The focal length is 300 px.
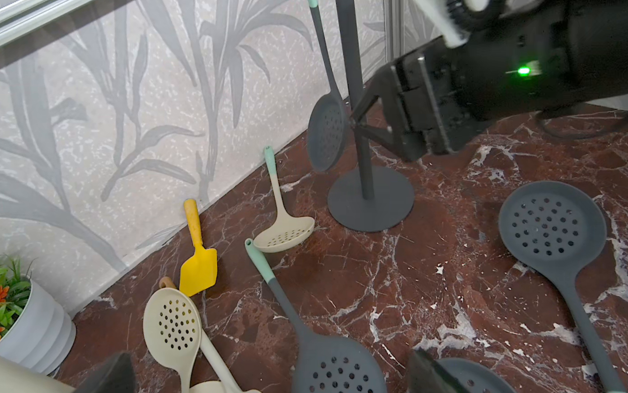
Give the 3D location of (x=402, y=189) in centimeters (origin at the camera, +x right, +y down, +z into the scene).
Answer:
(14.2, -1.1, 53.1)

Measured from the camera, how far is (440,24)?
8.16 inches

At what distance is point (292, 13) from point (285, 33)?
37mm

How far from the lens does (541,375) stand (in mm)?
343

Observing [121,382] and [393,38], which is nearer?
[121,382]

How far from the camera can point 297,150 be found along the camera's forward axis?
2.185ft

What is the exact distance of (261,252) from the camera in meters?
0.484

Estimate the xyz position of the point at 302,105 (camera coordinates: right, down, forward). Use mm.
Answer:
(-31, -202, 722)

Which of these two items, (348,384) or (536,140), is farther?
(536,140)

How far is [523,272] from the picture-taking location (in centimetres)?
41.4

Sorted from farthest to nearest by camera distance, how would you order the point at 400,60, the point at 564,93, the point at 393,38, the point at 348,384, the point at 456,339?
1. the point at 393,38
2. the point at 456,339
3. the point at 348,384
4. the point at 400,60
5. the point at 564,93

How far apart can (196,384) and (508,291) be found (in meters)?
0.406

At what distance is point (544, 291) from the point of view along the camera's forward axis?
39.5 cm

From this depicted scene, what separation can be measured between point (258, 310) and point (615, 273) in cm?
42.8

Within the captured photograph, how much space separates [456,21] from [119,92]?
0.470 meters

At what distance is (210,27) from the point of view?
1.671 ft

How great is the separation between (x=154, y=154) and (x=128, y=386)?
0.513 meters

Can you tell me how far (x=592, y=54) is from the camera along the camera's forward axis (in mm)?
162

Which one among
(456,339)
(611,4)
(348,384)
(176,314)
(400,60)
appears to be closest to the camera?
(611,4)

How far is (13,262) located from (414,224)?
1.957 feet

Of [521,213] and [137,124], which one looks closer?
[521,213]

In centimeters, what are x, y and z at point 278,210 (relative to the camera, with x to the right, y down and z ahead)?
(-6.7, 2.4, 54.4)

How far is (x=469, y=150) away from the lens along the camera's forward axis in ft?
1.855
